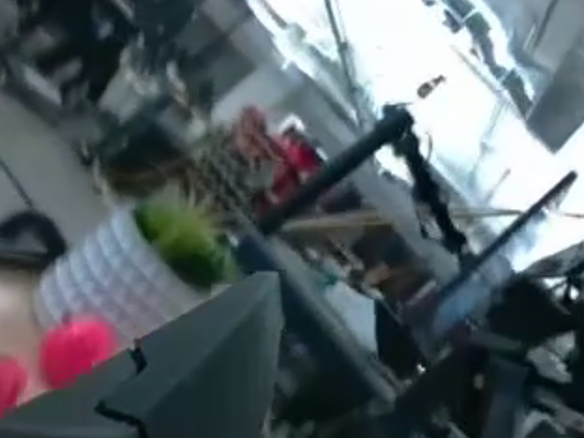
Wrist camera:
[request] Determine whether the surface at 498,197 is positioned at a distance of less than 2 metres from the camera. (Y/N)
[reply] N
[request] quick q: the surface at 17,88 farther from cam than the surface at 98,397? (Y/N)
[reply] Y
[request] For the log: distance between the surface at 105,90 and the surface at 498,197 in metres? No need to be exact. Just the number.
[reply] 2.7
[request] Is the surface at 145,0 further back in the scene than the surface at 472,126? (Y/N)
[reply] N
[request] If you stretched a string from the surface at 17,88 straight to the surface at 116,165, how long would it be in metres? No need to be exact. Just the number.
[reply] 0.7
